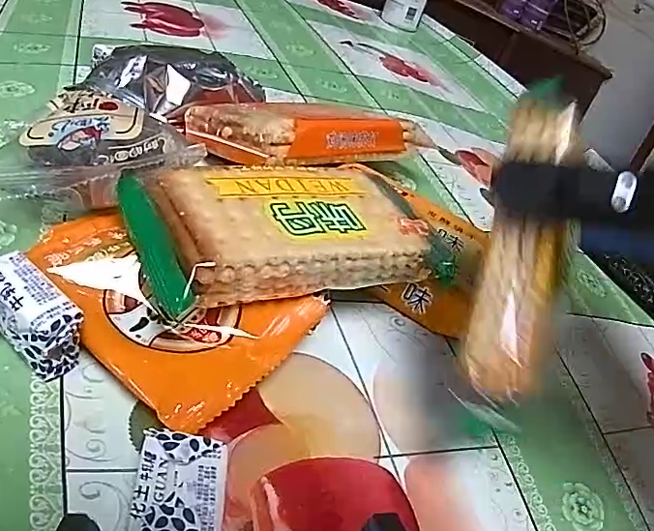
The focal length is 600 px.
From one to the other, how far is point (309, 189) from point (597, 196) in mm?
97

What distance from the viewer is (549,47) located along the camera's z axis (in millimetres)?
1441

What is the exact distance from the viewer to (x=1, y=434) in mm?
130

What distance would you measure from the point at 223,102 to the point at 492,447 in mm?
205

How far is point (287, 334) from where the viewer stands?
0.572ft

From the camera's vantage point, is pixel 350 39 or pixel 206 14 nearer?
pixel 206 14

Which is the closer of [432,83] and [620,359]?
[620,359]

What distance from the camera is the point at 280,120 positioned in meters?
0.25

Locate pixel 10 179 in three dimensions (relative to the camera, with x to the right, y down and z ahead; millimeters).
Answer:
(-100, -31, 172)

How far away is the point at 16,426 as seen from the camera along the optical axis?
134 mm

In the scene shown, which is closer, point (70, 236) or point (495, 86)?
point (70, 236)

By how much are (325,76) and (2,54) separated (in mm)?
220

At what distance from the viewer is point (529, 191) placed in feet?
0.51

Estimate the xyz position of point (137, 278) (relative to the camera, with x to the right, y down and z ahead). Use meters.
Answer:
(-0.055, 0.003, 0.170)

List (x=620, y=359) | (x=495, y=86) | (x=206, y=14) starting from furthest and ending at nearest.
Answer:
1. (x=495, y=86)
2. (x=206, y=14)
3. (x=620, y=359)

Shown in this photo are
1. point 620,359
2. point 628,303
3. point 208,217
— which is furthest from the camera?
point 628,303

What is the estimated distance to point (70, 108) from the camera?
7.61 inches

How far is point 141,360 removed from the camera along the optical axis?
0.15 m

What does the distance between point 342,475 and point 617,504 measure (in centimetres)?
11.5

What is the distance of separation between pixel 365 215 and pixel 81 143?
0.10m

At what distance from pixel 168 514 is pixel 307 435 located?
0.188 feet

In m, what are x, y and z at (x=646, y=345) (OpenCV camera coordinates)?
(0.178, 0.036, 0.295)

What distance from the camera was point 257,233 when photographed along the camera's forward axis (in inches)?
6.81
